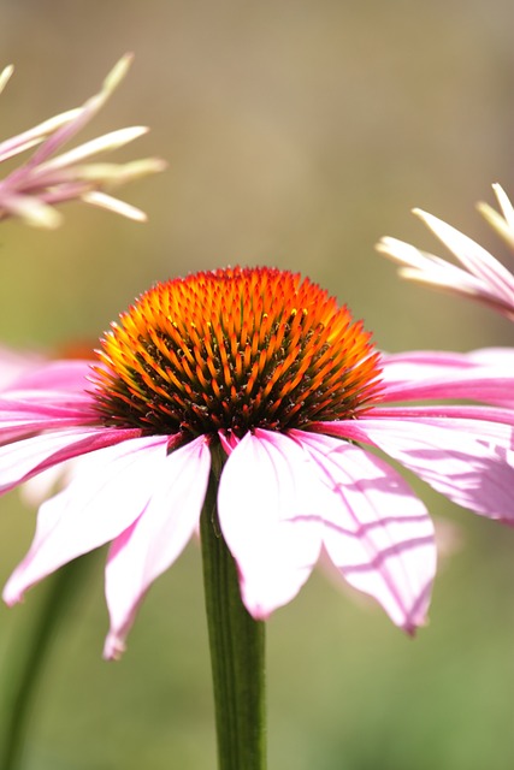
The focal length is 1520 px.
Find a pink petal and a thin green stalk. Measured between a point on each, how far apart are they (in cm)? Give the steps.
Pink petal: pixel (154, 537), depth ≈ 16.3 cm
Thin green stalk: pixel (231, 651), depth ≈ 17.6 cm
Gap in the image plane ≈ 1.7 cm
Depth gap = 17.6 - 16.3 = 1.3 cm
Total distance = sqrt(gap in the image plane^2 + depth gap^2) = sqrt(1.7^2 + 1.3^2) = 2.1 cm
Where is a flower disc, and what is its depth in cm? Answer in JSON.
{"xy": [235, 356], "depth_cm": 20.3}
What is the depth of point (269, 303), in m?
0.210
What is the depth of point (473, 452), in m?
0.182
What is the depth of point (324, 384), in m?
0.203
